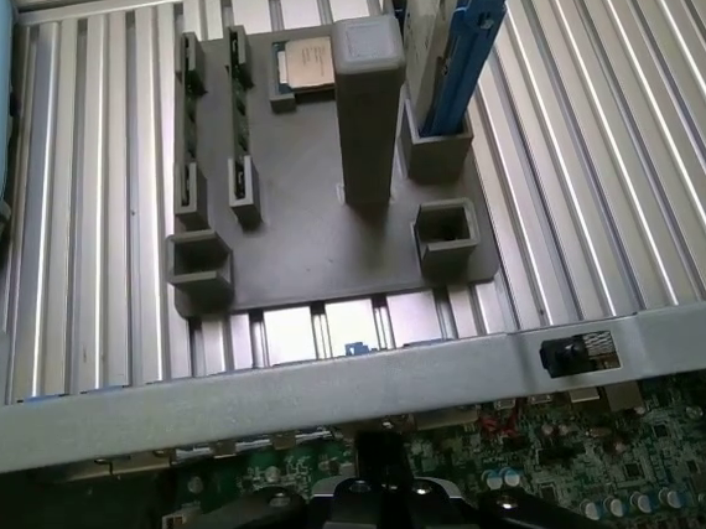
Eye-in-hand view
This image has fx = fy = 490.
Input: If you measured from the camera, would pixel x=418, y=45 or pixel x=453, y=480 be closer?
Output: Pixel x=453, y=480
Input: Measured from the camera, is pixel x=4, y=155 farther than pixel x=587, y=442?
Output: Yep
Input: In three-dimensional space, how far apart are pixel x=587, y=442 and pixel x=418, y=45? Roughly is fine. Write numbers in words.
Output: Twenty-five centimetres
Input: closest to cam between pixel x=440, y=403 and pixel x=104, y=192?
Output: Pixel x=440, y=403
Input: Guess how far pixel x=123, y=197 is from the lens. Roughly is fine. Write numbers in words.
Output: Thirty-four centimetres
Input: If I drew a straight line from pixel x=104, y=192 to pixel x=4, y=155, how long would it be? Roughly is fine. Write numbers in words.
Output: Six centimetres
